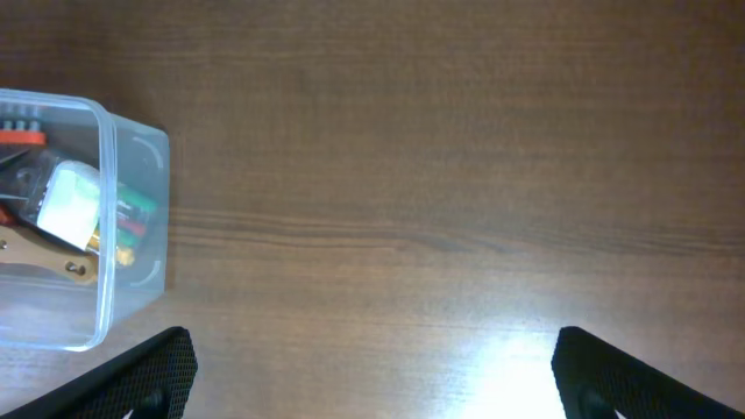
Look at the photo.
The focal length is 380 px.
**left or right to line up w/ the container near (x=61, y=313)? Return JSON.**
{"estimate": "left"}

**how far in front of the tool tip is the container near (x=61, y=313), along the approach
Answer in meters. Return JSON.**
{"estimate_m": 0.228}

